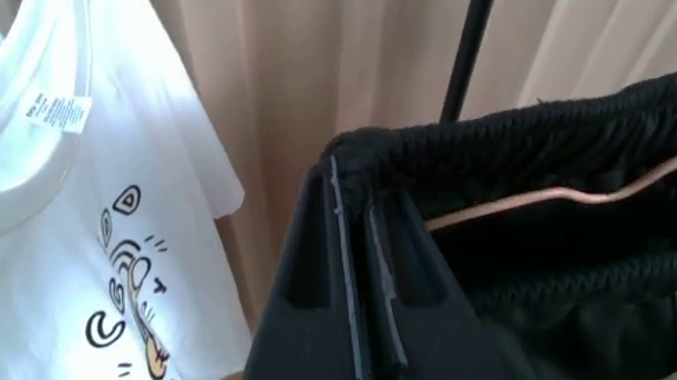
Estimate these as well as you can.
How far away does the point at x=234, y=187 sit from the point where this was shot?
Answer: ~59.9 centimeters.
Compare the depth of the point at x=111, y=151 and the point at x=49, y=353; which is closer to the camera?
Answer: The point at x=49, y=353.
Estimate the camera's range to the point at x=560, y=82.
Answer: ~90.9 centimeters.
